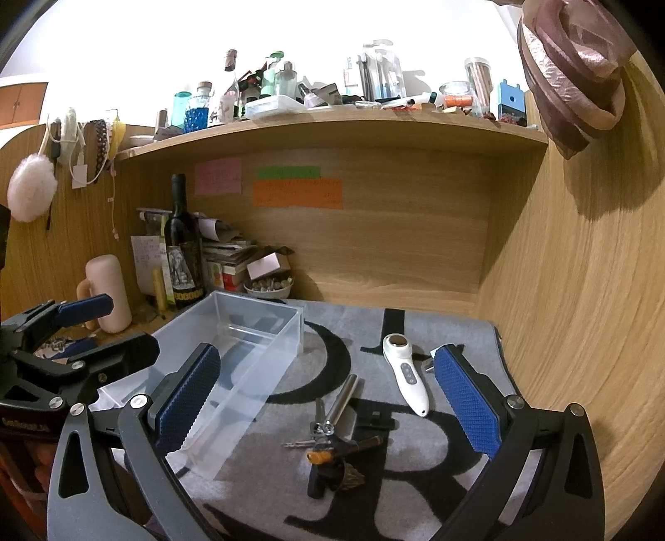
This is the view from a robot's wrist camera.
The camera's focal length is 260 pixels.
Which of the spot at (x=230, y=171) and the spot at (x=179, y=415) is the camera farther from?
the spot at (x=230, y=171)

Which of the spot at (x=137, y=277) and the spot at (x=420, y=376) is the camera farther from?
the spot at (x=137, y=277)

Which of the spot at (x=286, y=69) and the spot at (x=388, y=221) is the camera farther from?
the spot at (x=388, y=221)

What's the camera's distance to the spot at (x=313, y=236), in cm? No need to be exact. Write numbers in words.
fifty-six centimetres

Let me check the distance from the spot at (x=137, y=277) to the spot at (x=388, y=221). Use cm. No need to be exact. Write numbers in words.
sixty centimetres

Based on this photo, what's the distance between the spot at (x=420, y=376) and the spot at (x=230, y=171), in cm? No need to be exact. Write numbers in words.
fifty-eight centimetres

